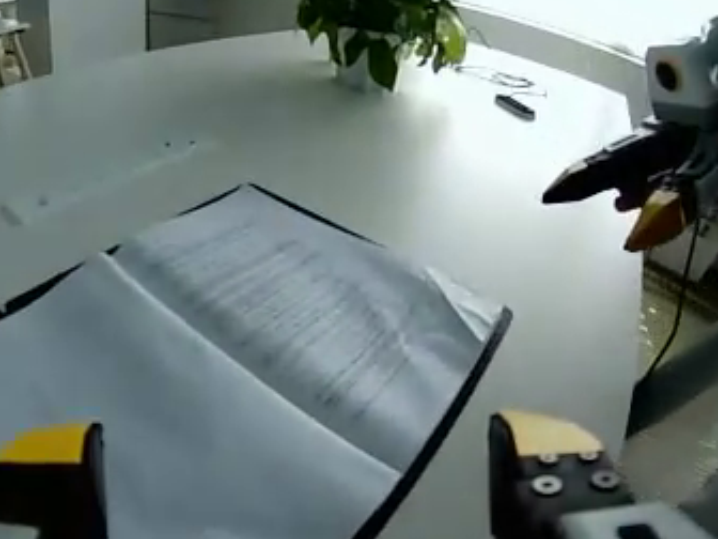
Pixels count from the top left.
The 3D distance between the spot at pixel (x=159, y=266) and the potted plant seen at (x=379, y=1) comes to 0.654 m.
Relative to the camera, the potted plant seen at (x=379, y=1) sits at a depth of 0.725 m.
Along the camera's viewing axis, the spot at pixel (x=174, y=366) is 0.278 m out.
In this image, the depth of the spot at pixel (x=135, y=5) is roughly 2.317 m.
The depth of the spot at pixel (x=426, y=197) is 0.536 m.
